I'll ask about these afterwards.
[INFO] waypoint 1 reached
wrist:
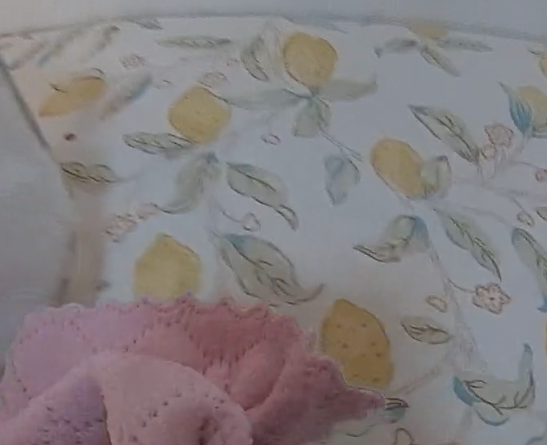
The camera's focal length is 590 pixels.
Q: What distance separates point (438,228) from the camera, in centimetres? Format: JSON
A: {"estimate_cm": 26.8}
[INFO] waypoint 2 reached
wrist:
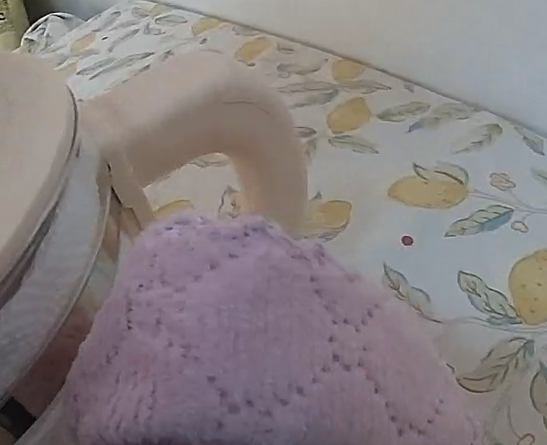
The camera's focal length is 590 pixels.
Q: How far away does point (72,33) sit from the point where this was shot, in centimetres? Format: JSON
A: {"estimate_cm": 63.7}
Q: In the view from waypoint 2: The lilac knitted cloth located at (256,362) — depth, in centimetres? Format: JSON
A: {"estimate_cm": 9.1}
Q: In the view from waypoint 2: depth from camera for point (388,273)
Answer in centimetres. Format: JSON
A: {"estimate_cm": 30.2}
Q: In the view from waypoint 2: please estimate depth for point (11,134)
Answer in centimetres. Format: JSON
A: {"estimate_cm": 13.9}
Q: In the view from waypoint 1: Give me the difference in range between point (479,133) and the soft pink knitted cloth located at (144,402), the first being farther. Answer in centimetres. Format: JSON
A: {"estimate_cm": 19.1}
